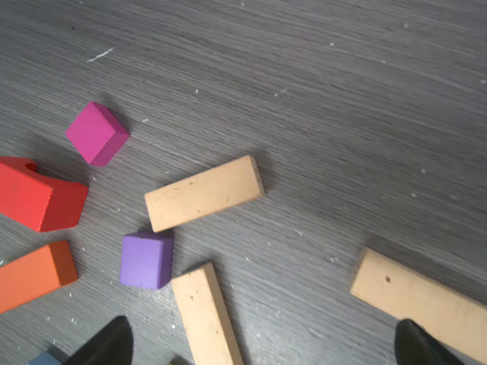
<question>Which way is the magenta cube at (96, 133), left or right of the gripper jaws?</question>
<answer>Left</answer>
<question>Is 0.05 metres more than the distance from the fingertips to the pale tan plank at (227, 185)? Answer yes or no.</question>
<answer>No</answer>
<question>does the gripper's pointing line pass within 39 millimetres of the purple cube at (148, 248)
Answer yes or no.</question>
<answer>No</answer>
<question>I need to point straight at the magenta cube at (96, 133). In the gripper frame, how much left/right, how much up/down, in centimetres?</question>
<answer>Left by 11.3 centimetres, up by 2.7 centimetres</answer>
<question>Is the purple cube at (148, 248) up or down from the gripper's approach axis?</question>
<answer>Down</answer>
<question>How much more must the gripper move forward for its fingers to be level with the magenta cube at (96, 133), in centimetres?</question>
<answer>Around 11.9 centimetres</answer>
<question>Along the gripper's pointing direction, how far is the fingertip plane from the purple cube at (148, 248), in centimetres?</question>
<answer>Around 7.8 centimetres</answer>
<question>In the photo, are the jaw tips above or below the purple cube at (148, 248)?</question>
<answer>Below</answer>
